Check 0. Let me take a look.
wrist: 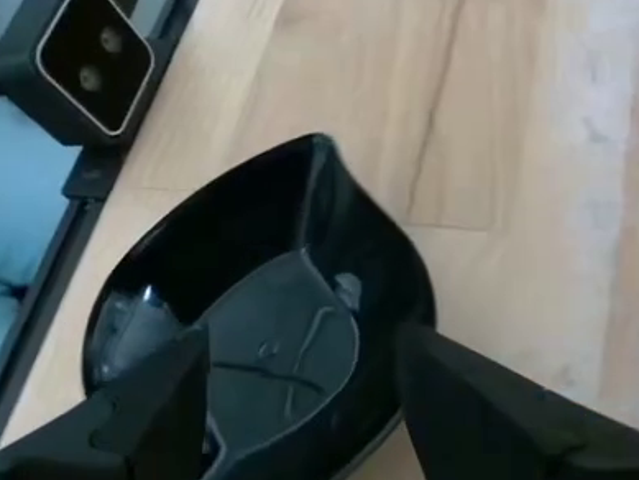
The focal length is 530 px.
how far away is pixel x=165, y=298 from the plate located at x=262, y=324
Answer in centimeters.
The real-world distance between the plate located at x=262, y=324 and pixel x=165, y=298 is approximately 2.8 centimetres.
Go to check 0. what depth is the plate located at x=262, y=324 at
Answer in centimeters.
The distance from the camera to the plate located at x=262, y=324 is 14.3 centimetres.
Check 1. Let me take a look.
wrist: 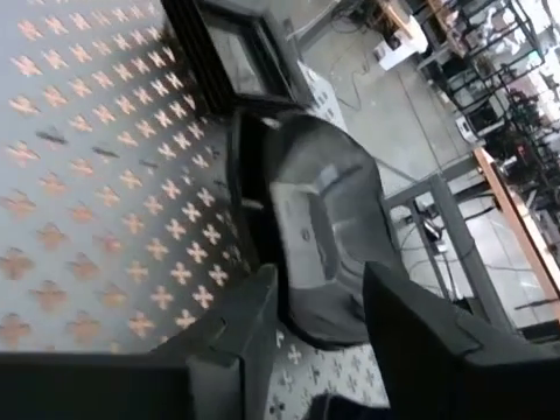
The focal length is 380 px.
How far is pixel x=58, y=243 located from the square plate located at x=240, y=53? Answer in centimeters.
The straight-line distance between pixel x=58, y=243 and the square plate located at x=240, y=53 is 12.6 centimetres.
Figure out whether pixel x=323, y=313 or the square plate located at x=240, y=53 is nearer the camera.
Of the square plate located at x=240, y=53 and pixel x=323, y=313, the camera is closer to pixel x=323, y=313.
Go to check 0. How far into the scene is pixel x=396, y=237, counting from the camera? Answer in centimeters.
Pixel x=396, y=237 has a depth from the camera of 13.1 centimetres.
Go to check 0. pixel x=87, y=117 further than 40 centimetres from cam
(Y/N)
N
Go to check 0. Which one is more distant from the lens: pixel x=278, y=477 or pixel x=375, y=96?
Of the pair pixel x=278, y=477 and pixel x=375, y=96, the one farther out is pixel x=375, y=96.
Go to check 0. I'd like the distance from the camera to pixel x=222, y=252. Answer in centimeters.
The picture puts pixel x=222, y=252 at a depth of 14.9 centimetres.
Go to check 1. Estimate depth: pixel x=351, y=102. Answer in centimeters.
Pixel x=351, y=102 is at a depth of 327.4 centimetres.
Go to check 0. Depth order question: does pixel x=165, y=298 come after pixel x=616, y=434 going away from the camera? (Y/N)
Y
